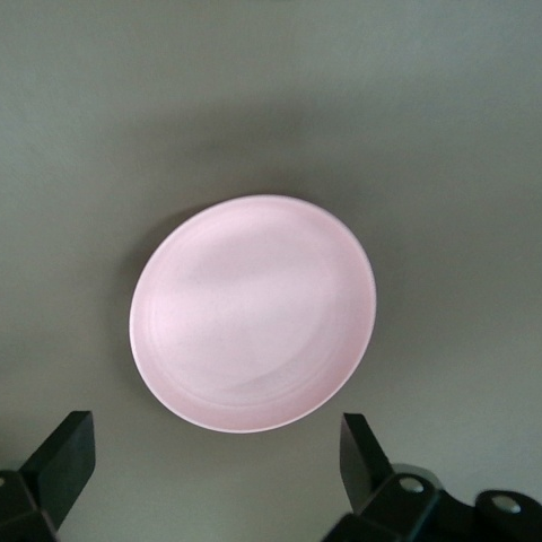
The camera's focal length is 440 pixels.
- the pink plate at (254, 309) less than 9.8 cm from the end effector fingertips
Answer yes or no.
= No.
